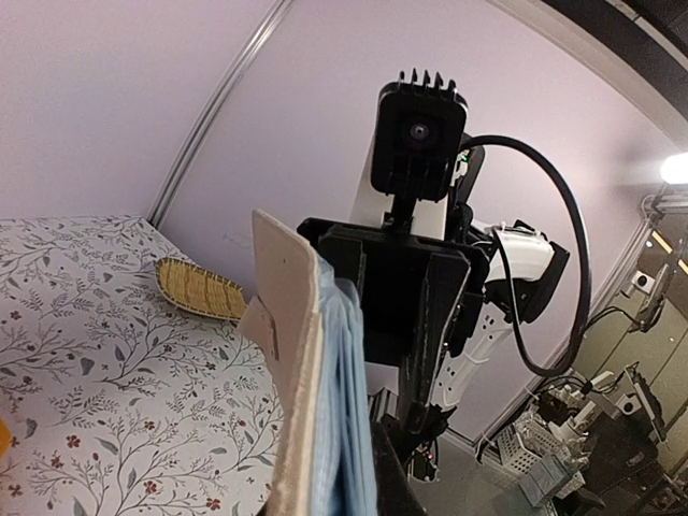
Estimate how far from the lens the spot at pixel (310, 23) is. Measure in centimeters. I'd say 78.5 centimeters.
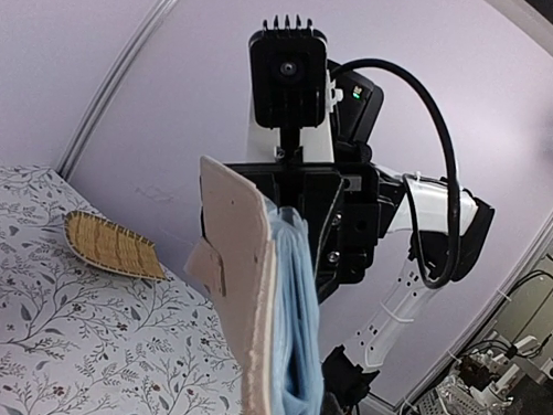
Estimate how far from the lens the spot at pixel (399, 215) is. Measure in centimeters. I'd say 34.8 centimeters.
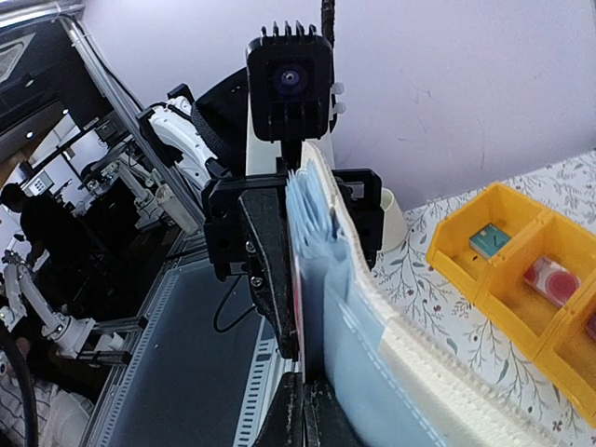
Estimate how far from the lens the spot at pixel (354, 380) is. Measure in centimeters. I'd say 7.3 centimeters.
